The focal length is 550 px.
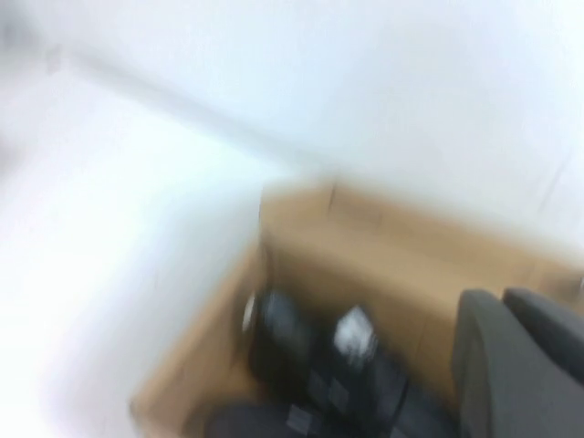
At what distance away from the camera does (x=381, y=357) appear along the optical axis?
1.709 feet

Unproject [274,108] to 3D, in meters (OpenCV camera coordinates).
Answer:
(-0.015, -0.173, 0.812)

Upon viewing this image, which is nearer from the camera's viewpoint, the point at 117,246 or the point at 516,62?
the point at 516,62

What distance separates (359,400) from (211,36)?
0.545m

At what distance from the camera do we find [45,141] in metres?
0.916

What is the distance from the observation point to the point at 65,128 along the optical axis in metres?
0.942

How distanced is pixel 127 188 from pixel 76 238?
113 mm

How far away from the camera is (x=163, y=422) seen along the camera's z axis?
49.2 centimetres

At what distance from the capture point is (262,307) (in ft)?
1.800

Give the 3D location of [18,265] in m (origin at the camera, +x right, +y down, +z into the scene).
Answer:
(-0.352, 0.053, 0.734)

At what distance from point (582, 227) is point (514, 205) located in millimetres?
77

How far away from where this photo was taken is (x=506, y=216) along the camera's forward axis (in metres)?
0.681

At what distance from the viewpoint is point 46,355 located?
640 millimetres

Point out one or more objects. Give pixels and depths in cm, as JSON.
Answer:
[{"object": "box", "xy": [383, 237], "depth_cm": 72.9}]

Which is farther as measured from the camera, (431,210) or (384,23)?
(431,210)

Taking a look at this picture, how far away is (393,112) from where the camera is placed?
0.680 m

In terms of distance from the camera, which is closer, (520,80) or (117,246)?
(520,80)

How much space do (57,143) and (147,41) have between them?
0.736 ft
